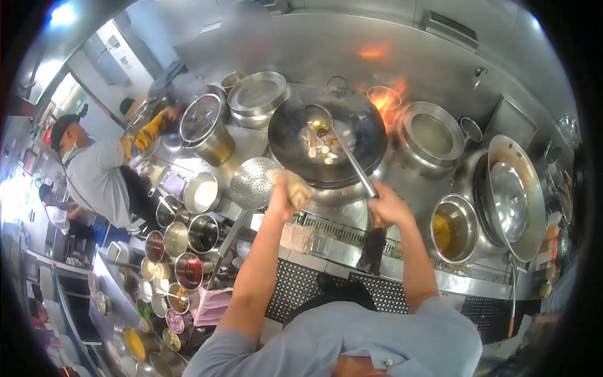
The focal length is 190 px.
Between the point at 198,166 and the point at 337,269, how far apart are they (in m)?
1.133

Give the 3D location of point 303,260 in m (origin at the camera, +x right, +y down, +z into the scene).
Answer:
(0.079, 0.519, 1.360)

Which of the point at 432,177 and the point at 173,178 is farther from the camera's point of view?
the point at 173,178

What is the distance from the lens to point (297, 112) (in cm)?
75.2

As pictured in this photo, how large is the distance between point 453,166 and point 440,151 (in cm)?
10.1

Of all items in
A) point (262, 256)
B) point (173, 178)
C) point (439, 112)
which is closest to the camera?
point (262, 256)

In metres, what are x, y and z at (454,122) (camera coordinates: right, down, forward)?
(0.740, -0.309, 0.604)

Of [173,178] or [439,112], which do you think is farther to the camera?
[173,178]

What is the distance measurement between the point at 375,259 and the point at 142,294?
105.9cm

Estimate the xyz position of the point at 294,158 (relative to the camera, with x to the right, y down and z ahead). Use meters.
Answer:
(0.009, -0.123, 0.742)

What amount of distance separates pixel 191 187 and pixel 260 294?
62.2 centimetres

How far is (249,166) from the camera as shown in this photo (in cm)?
82.3

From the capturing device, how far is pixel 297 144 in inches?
29.93

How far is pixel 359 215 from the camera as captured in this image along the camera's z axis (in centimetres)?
72.8

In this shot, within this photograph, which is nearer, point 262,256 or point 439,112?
point 262,256

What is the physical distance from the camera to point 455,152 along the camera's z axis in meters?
0.616

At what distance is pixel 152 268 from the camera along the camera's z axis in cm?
70.2

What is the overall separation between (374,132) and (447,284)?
0.668 metres

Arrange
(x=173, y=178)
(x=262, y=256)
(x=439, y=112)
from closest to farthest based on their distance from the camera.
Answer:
(x=262, y=256) → (x=439, y=112) → (x=173, y=178)

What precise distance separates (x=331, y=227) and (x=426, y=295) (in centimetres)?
48.1

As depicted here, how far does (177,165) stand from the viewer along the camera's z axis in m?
1.030

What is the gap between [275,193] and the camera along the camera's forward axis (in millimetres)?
501

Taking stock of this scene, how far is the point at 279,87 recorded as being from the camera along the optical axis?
0.899 metres
